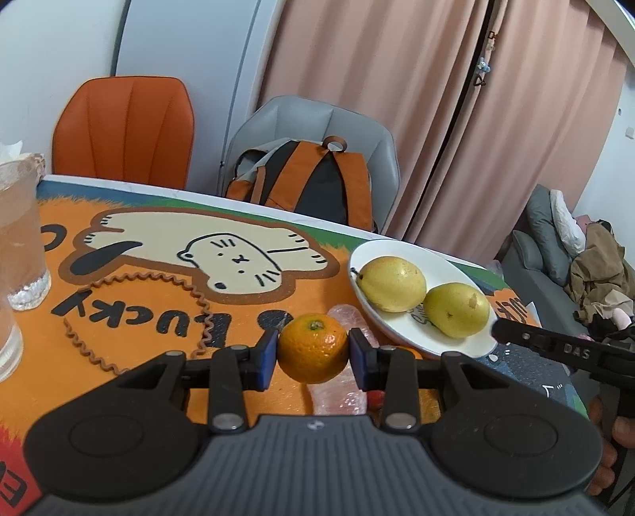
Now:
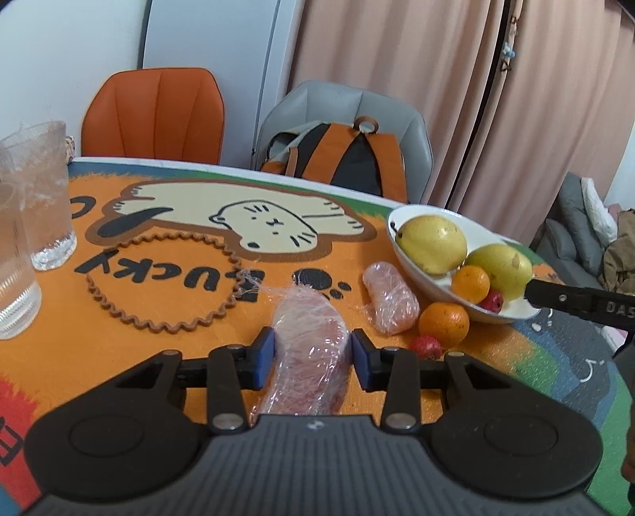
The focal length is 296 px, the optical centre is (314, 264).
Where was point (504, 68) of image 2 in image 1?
[478, 83]
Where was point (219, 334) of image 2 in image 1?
hidden
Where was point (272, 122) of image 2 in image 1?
[241, 139]
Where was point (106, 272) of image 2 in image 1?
[82, 315]
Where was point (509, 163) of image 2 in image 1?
[477, 176]
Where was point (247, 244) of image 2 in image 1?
[214, 285]
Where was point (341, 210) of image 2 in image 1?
[306, 243]
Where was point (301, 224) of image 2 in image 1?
[266, 260]
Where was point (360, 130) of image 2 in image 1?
[328, 149]
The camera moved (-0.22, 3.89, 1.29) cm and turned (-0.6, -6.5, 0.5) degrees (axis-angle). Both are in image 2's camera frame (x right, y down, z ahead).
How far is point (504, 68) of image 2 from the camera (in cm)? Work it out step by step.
In image 1: (478, 83)
Lens distortion: too large to triangulate
Estimated depth ≈ 103.1 cm
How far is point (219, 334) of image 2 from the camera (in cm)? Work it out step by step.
In image 1: hidden, so can't triangulate
Estimated depth ≈ 19.9 cm
